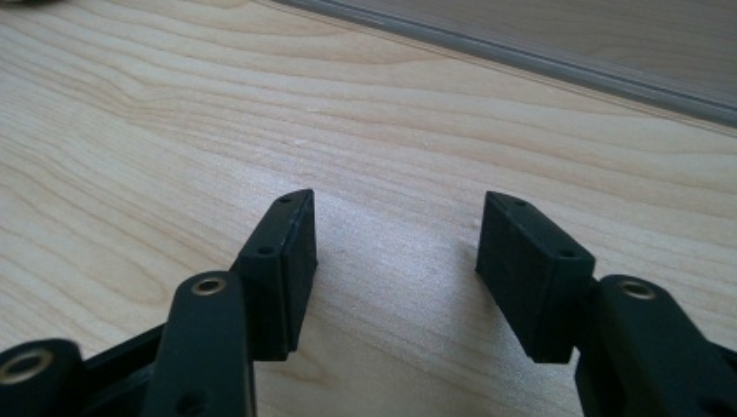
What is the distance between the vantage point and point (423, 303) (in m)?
0.11

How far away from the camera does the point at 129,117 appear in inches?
5.45

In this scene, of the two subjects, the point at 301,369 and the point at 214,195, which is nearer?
the point at 301,369

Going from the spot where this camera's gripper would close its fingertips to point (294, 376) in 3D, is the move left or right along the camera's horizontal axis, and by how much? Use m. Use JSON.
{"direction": "left", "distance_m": 0.028}

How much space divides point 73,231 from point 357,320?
92mm

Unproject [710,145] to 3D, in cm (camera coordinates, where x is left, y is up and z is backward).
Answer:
(-12.3, 2.3, -13.5)

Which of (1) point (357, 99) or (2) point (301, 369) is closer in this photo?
(2) point (301, 369)

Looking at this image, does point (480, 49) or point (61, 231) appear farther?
point (480, 49)

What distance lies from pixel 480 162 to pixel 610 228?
4.6 centimetres

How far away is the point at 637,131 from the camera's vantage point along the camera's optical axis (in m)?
0.14

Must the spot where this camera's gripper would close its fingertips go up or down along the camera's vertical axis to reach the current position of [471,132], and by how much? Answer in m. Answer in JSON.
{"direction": "up", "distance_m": 0.034}

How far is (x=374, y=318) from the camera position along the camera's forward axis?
4.12 inches

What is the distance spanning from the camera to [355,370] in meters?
0.10

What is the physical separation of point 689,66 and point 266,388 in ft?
0.65

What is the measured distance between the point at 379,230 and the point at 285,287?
0.05 m

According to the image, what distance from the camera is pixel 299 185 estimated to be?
0.13 metres

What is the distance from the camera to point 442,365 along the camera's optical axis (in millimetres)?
99

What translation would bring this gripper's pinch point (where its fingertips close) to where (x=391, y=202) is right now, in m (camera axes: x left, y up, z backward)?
(0.001, 0.008, -0.010)

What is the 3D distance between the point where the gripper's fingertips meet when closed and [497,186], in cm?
4.0

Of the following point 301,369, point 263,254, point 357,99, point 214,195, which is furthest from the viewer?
point 357,99

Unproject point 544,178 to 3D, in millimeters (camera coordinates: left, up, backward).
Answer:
(-60, 10, -128)

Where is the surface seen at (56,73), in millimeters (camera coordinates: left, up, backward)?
(124, 54, -149)

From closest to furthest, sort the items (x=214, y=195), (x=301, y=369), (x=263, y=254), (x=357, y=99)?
(x=263, y=254)
(x=301, y=369)
(x=214, y=195)
(x=357, y=99)

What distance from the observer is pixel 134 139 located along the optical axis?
13.3 centimetres

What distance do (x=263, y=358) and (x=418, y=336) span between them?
0.152 ft

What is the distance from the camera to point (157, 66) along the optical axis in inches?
5.96
